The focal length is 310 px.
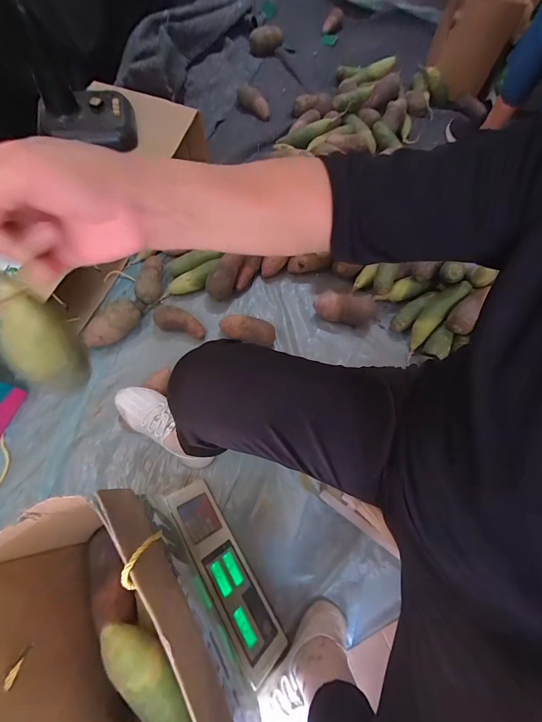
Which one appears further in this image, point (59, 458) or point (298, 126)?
point (298, 126)

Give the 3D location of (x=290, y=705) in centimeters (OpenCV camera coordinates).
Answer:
(3.1, 55.1, 49.2)

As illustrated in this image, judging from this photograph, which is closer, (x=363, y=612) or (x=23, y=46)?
(x=363, y=612)

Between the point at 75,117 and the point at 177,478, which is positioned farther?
the point at 75,117

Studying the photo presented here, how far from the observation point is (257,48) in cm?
147.6

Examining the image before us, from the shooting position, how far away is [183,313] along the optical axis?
819mm

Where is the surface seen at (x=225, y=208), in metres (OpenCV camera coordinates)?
(-0.034, -0.115, 0.231)

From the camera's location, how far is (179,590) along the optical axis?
0.37 metres

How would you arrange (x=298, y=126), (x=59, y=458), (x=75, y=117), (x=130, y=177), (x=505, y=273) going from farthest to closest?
(x=298, y=126) > (x=75, y=117) > (x=59, y=458) > (x=505, y=273) > (x=130, y=177)

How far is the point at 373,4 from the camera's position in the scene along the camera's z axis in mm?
1544

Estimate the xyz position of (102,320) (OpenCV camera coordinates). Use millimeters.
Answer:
(-410, -99, 750)

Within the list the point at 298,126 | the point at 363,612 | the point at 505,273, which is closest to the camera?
the point at 505,273

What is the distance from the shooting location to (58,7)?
0.61m

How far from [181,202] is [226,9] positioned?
5.890 feet

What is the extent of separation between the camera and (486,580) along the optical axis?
0.873 feet

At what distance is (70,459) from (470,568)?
767 mm

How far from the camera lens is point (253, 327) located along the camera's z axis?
780mm

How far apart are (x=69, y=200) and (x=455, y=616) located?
50.4 cm

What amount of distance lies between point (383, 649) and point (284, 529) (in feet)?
0.84

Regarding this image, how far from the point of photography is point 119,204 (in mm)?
191

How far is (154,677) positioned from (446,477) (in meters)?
0.41

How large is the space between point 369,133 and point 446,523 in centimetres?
131.0

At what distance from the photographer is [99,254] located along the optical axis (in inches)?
8.78
